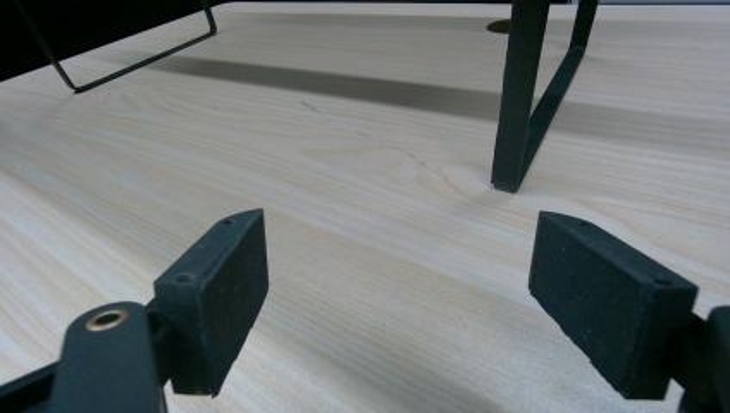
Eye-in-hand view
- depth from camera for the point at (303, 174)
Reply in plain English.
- Relative to the camera, the point at (303, 174) sits at a depth of 113 millimetres.
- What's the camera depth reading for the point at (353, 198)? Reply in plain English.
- In this image, the depth of the point at (353, 198) is roughly 101 millimetres.
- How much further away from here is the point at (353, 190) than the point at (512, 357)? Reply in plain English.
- In this image, the point at (353, 190) is behind the point at (512, 357) by roughly 41 millimetres.
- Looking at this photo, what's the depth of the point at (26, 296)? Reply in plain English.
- Relative to the camera, the point at (26, 296) sits at a depth of 87 millimetres.
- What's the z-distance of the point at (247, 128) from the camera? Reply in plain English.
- The point at (247, 128) lies at roughly 141 millimetres from the camera.
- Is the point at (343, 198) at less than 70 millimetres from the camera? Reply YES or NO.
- NO
